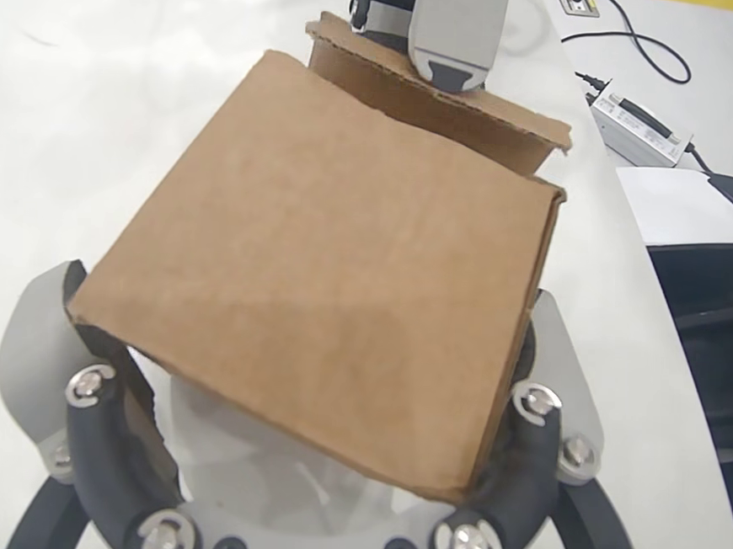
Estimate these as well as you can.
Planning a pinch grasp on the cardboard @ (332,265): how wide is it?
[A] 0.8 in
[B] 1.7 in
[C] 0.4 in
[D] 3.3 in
D
